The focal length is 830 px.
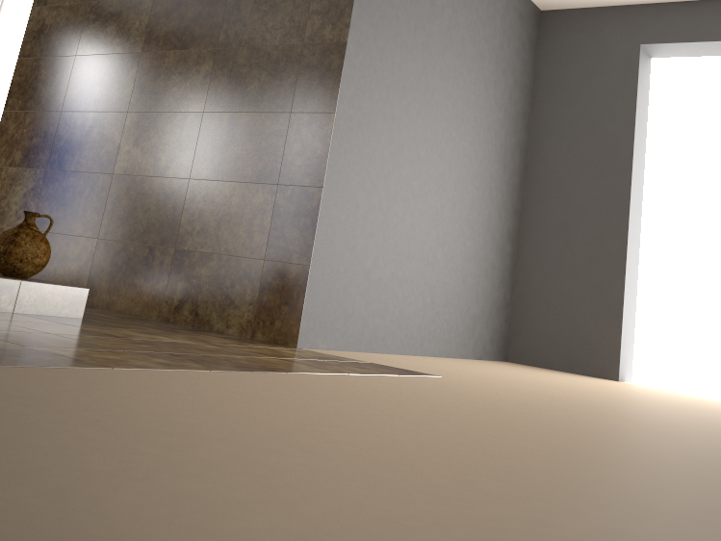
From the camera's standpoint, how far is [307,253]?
3.87 metres

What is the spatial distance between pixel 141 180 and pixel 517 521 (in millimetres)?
3748

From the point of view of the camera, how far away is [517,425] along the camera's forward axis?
2178 millimetres

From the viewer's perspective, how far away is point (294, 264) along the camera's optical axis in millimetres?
3906

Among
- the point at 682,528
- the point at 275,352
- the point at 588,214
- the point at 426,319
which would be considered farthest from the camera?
the point at 588,214

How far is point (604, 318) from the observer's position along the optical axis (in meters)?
5.46

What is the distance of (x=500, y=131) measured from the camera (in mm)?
5435

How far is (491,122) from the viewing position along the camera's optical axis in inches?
209

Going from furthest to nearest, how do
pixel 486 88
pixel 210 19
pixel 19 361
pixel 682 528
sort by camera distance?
pixel 486 88 > pixel 210 19 > pixel 19 361 > pixel 682 528

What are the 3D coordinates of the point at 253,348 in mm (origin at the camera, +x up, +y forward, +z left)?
(-288, 3377, 410)

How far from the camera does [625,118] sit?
548 centimetres

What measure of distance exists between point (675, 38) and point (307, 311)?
10.6 feet

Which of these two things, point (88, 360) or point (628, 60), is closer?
point (88, 360)

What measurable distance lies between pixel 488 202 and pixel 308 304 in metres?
1.91

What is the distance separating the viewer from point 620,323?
5406 mm

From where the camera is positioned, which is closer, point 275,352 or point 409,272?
point 275,352

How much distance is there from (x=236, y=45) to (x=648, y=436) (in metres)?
2.87

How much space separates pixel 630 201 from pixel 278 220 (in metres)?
2.59

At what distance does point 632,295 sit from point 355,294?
7.44 feet

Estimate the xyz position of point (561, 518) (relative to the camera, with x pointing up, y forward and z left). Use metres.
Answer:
(-0.31, 1.18, -0.26)

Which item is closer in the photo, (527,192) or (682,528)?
(682,528)

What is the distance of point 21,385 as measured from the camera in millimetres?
1598

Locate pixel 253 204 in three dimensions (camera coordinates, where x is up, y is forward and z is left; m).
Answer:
(0.32, 4.08, 0.52)
